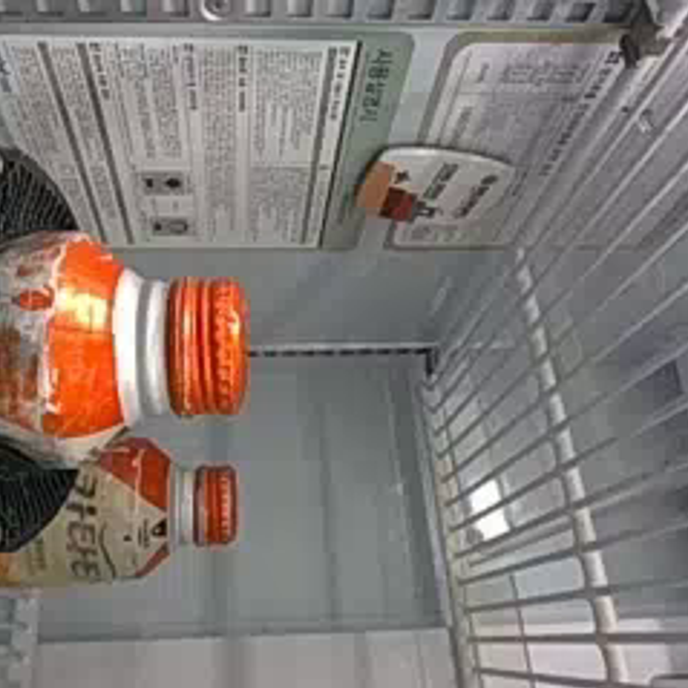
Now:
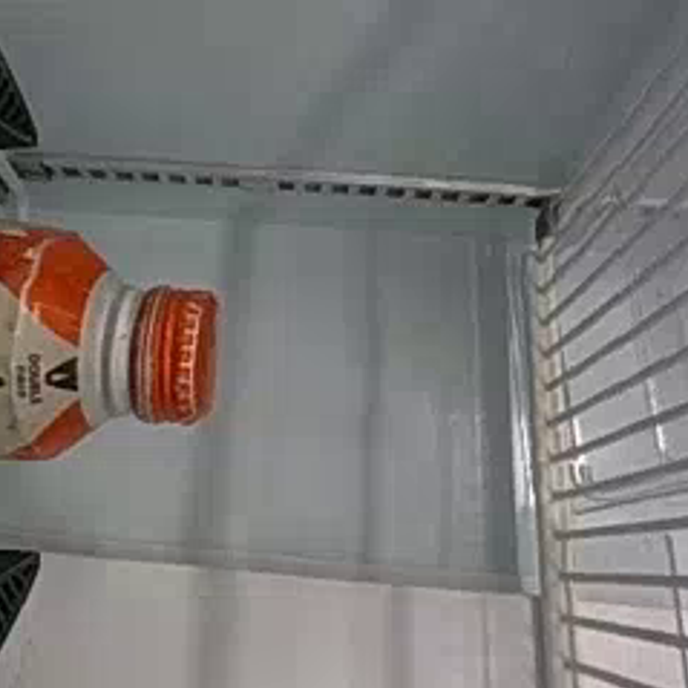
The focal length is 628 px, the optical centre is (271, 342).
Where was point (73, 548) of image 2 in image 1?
[126, 636]
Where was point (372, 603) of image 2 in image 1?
[344, 647]
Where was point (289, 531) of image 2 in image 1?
[278, 603]
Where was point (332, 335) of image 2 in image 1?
[294, 454]
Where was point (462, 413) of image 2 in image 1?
[390, 502]
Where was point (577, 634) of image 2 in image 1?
[479, 649]
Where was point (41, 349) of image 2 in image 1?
[148, 516]
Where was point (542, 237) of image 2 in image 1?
[430, 374]
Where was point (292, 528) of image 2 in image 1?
[280, 600]
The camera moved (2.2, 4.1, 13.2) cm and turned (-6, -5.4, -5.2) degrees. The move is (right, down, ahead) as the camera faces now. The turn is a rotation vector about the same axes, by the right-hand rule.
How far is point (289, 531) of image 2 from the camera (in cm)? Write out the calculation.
In image 1: (278, 603)
Lens distortion: small
Without the rotation = (278, 603) rotated by (6, 5.4, 5.2) degrees = (316, 532)
Disparity in x = 316 - 289 = 27 px
Pixels from centre = 316 - 271 = 45 px
Depth = (focal length * move right - pixels from centre * move ahead) / disparity = (628 * 2.2 - 45 * 13.2) / 27 = (1381.6 - 594) / 27 = 787.6 / 27 = 29.2 cm
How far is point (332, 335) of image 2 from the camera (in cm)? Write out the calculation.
In image 1: (294, 454)
Lens distortion: small
Without the rotation = (294, 454) rotated by (6, 5.4, 5.2) degrees = (346, 392)
Disparity in y = 392 - 335 = 57 px
Pixels from centre = 392 - 342 = 50 px
Depth = (focal length * move down - pixels from centre * move ahead) / disparity = (628 * 4.1 - 50 * 13.2) / 57 = (2574.8 - 660) / 57 = 1914.8 / 57 = 33.6 cm
